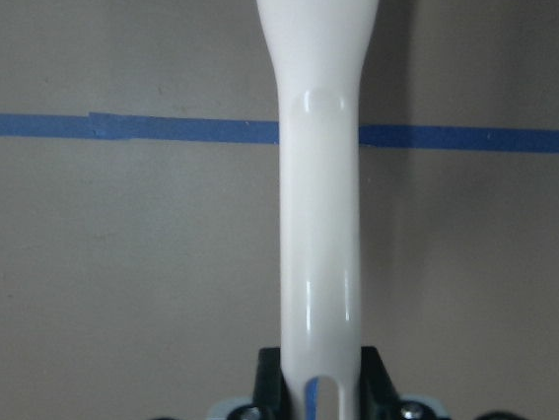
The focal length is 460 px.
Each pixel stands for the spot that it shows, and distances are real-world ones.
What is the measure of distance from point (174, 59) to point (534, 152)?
0.523 ft

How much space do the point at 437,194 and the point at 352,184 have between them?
0.089 metres

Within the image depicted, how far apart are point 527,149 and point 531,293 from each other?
71mm

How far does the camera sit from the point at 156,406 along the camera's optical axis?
0.250 metres

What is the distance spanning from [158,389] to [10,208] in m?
0.119

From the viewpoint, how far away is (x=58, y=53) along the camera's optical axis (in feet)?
0.629

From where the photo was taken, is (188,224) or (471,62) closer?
(471,62)

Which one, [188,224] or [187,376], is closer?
[188,224]

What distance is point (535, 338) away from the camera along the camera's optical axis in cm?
22.5

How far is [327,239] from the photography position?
12.9 centimetres

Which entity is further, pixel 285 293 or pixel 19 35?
pixel 19 35

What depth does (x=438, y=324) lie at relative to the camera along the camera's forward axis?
0.225 metres

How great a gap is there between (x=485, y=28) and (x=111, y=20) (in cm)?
15.1

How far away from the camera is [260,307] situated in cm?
22.7

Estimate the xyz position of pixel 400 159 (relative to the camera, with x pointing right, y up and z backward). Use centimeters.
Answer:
(5.3, 2.2, -19.9)

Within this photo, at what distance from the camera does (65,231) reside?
218mm

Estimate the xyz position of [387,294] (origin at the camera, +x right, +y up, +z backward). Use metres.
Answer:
(0.053, -0.041, -0.221)

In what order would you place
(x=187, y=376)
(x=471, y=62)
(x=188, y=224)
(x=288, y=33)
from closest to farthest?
(x=288, y=33)
(x=471, y=62)
(x=188, y=224)
(x=187, y=376)

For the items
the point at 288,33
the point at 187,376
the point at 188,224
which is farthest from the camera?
the point at 187,376

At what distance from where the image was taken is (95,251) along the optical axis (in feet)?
0.726

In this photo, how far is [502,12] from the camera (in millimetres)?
178

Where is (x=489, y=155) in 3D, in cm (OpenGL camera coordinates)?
(9.2, 2.4, -19.7)
